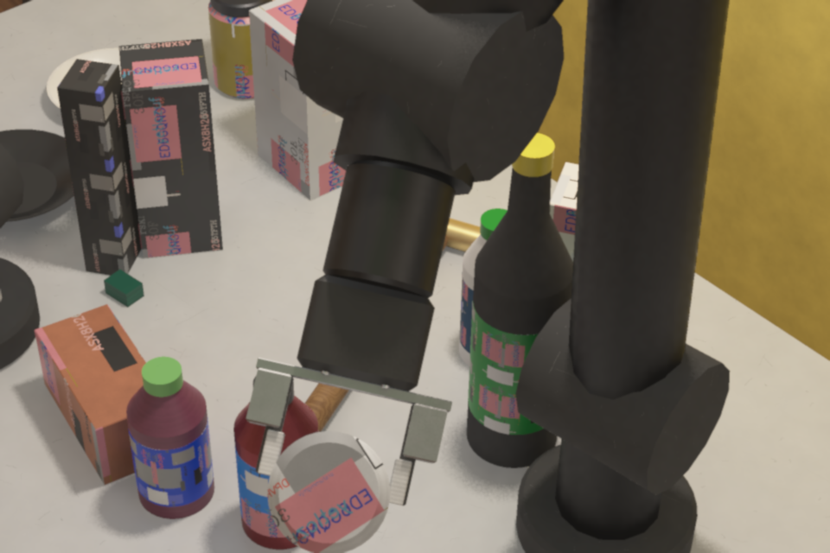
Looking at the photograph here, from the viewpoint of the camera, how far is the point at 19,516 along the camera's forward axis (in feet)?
4.262

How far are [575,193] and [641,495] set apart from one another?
10.74 inches

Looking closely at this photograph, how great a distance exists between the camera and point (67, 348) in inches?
53.11

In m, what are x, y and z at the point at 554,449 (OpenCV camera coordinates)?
(0.112, 0.139, 1.313)

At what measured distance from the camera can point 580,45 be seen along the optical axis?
1865 mm

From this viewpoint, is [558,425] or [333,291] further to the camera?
[558,425]

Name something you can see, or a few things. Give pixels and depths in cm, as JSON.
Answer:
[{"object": "jar", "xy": [328, 492], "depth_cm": 84.6}, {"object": "bottle", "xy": [514, 311], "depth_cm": 123.0}]

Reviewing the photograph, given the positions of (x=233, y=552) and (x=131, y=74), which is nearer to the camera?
(x=233, y=552)

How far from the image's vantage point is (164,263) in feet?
5.023

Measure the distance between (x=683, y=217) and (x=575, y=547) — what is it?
322 mm

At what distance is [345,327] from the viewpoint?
908mm

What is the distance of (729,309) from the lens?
149.3 centimetres

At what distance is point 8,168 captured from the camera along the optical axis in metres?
1.373

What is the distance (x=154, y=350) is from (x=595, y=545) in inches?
17.34

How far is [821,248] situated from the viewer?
171.5 cm

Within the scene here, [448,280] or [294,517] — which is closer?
[294,517]

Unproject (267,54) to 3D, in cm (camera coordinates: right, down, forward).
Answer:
(-13.9, -21.0, 155.0)

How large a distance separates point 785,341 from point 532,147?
0.409m
